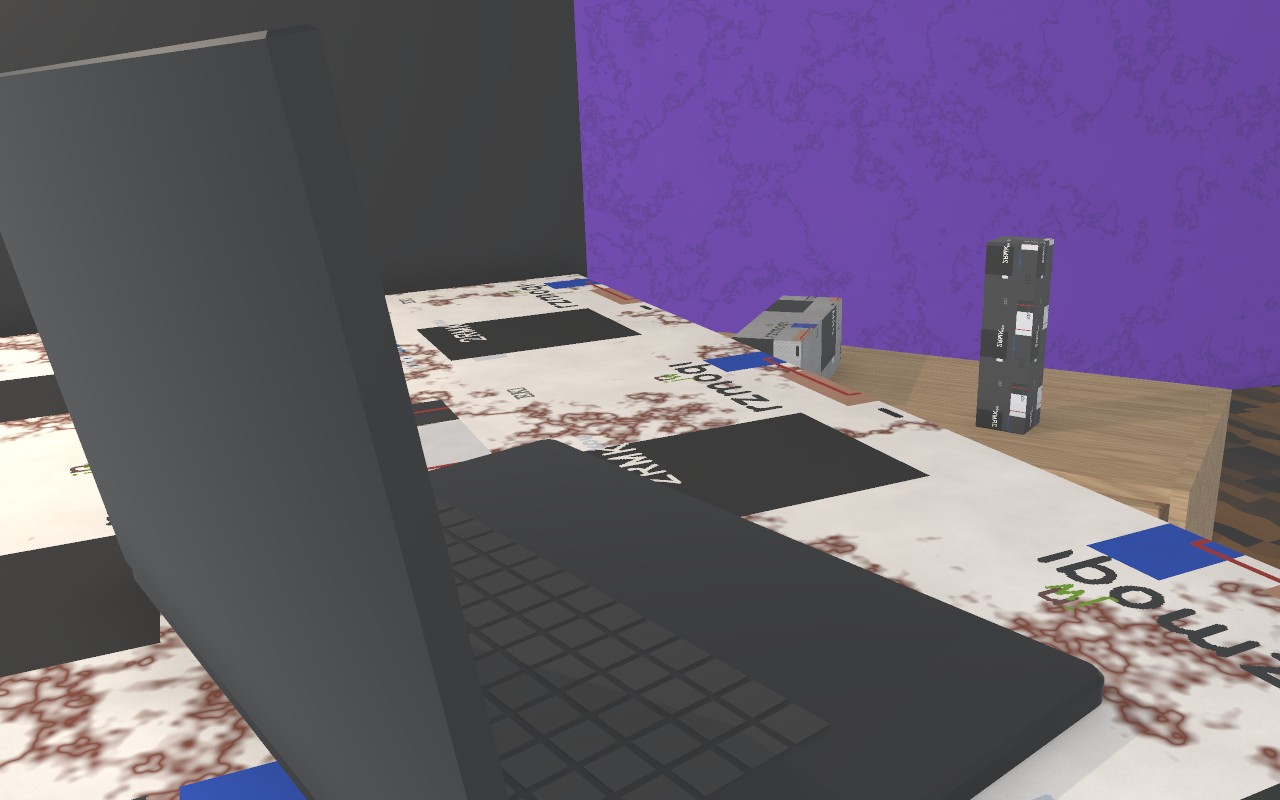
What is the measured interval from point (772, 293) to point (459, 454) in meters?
2.151

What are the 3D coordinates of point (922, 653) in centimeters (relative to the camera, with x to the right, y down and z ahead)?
(10.2, 9.2, 38.0)

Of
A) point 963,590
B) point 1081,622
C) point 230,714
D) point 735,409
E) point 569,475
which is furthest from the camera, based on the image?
point 735,409

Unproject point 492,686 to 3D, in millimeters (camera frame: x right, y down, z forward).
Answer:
(-52, 100, 369)

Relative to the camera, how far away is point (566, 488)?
1.790 ft

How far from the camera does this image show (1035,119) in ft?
8.952

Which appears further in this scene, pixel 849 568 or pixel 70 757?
pixel 849 568

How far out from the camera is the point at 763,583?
1.431 ft

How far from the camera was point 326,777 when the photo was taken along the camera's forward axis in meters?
0.293

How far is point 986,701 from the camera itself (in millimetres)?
350

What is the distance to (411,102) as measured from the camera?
1097mm

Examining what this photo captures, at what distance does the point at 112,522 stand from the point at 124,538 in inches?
0.76

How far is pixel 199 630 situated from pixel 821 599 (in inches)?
9.31

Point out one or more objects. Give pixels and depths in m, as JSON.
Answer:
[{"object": "laptop", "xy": [330, 526], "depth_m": 0.204}]

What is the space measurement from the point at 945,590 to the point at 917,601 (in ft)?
0.129

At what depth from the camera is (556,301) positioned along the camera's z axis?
1.072m

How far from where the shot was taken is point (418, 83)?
109.5 cm

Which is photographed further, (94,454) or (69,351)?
(94,454)
